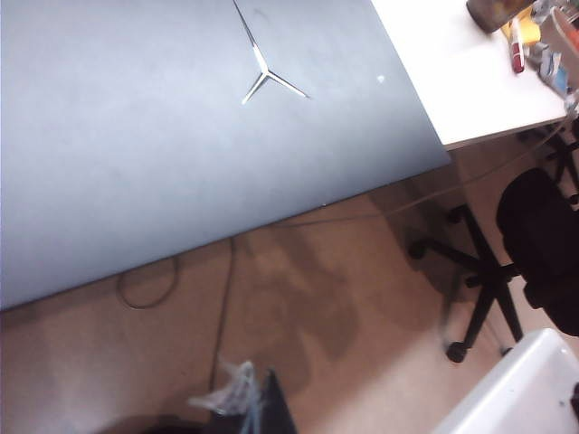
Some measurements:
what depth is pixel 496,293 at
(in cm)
About 158.4 cm from the camera.
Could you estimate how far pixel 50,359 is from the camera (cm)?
Pixel 50,359 sits about 79.1 cm away.
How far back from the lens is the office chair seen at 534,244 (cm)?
Estimated at 130.0 cm.
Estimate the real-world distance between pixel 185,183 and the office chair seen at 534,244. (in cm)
I'd say 136.1 cm.
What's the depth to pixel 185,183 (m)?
Maybe 0.204 m.
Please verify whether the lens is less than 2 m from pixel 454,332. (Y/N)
Y
